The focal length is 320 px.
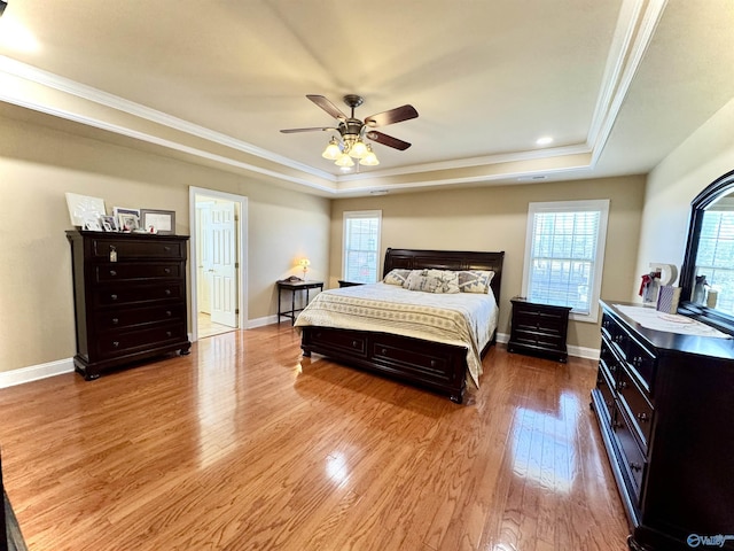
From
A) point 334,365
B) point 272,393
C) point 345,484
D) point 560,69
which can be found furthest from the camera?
point 334,365

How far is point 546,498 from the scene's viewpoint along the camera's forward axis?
1885 mm

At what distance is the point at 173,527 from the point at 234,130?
3745 mm

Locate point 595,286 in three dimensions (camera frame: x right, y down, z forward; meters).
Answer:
(3.11, 0.15, 4.33)

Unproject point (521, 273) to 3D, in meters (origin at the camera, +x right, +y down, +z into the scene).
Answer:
(2.34, -0.03, 4.84)

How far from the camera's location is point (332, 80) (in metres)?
2.61

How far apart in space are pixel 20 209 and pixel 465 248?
540 cm

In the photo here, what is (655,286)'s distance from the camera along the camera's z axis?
2844 mm

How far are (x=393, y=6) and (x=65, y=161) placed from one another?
3556 millimetres

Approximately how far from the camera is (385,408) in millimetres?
2863

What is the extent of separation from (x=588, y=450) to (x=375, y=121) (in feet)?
9.74

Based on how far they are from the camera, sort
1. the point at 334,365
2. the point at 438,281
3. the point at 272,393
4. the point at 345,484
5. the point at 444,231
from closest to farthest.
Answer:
the point at 345,484 < the point at 272,393 < the point at 334,365 < the point at 438,281 < the point at 444,231

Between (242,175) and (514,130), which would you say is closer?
(514,130)

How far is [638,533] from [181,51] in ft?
13.1

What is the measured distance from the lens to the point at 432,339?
312cm

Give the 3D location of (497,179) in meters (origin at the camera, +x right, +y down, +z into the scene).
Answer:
(1.83, -1.35, 4.48)

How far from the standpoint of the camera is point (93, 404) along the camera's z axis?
2725mm

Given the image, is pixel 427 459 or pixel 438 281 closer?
pixel 427 459

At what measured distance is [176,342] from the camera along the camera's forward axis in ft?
12.7

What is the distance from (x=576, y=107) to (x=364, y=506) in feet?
11.8

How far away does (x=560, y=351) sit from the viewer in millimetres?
4156

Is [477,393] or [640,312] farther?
[477,393]

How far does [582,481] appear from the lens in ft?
6.66
